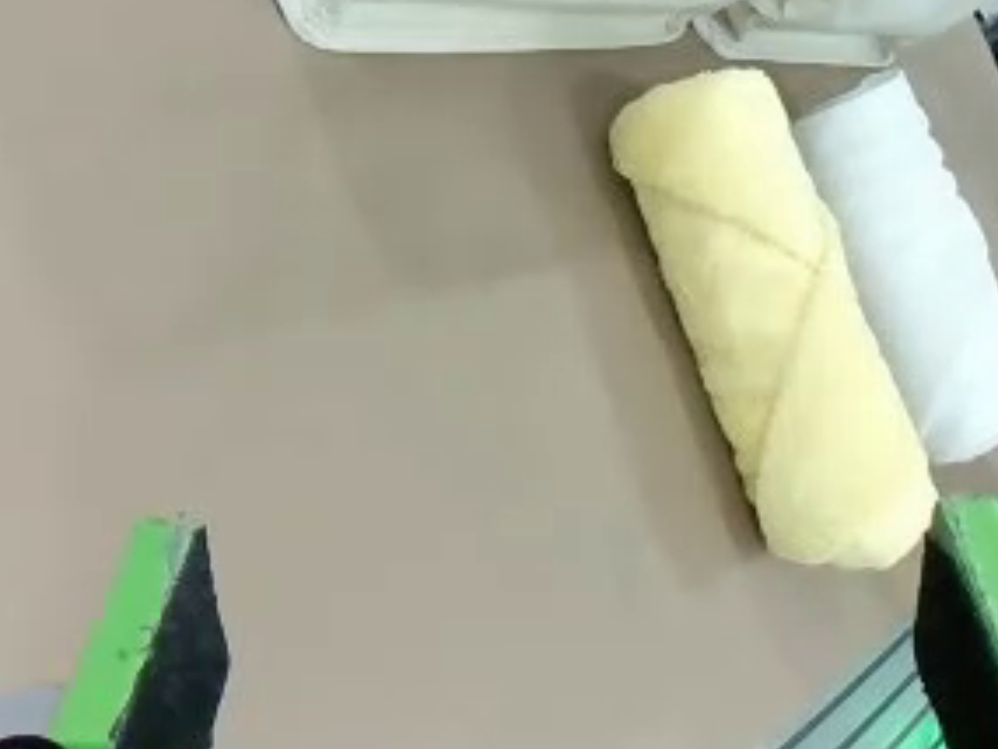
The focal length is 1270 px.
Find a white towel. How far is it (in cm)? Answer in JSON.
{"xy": [915, 243], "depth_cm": 65.5}
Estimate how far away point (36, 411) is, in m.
0.316
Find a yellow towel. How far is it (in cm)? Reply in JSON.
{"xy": [828, 453], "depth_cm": 50.9}
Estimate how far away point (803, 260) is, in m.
0.527
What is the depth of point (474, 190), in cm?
49.3
